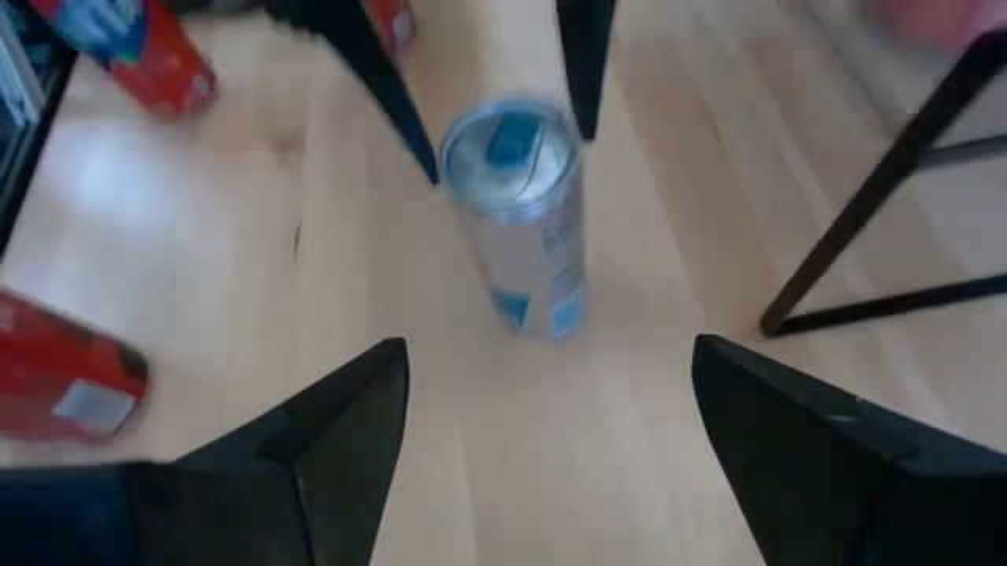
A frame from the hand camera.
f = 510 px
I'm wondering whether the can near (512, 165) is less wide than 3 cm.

nope

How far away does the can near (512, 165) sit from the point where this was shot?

17.7 cm

